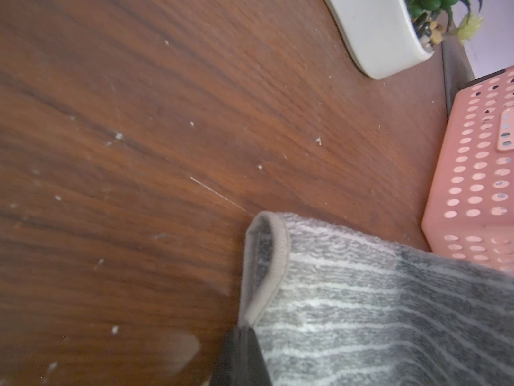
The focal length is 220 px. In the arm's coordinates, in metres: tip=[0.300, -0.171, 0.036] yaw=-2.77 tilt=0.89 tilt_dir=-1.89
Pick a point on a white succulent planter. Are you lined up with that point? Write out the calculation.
White succulent planter: at (376, 27)
Going straight down, the gripper lands at: (226, 326)
Offset right in the image ≈ 0.087 m
Offset up in the image ≈ 0.172 m
Image right, in the arm's axes = (cos(yaw), sin(yaw)) = (cos(-2.77), sin(-2.77)) = (-0.932, -0.363)
Image up, in the arm's axes = (-sin(yaw), cos(yaw)) = (0.363, -0.932)
Move = offset right × image right + offset up × image up = 0.087 × (-0.932, -0.363) + 0.172 × (0.363, -0.932) = (-0.019, -0.192) m
Goal = tip + move = (0.300, -0.171) + (-0.019, -0.192) = (0.281, -0.363) m
Distance to move = √((-0.019)² + (-0.192)²) = 0.193 m
Lined up (within 0.02 m)? 0.193 ≥ 0.02, so no
